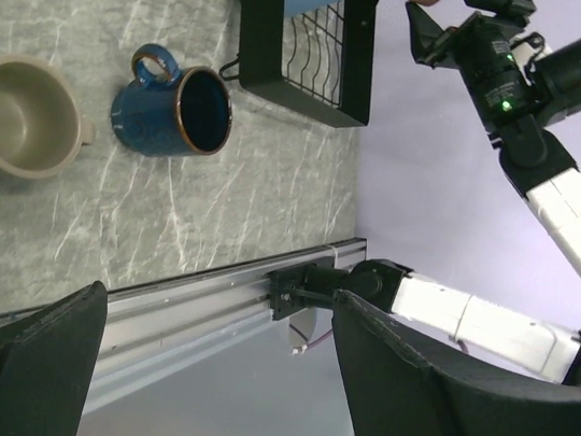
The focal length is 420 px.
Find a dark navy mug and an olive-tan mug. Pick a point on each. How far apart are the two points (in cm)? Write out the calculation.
Dark navy mug: pixel (173, 113), depth ≈ 29.0 cm
Olive-tan mug: pixel (13, 120), depth ≈ 26.7 cm
Gap across the image ≈ 10.0 cm
Depth gap = 29.0 − 26.7 = 2.3 cm
Distance = √(gap across the image² + depth gap²) = √(10.0² + 2.3²) = 10.3 cm
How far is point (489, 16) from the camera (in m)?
0.486
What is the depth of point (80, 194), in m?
0.323
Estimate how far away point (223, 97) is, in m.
0.331
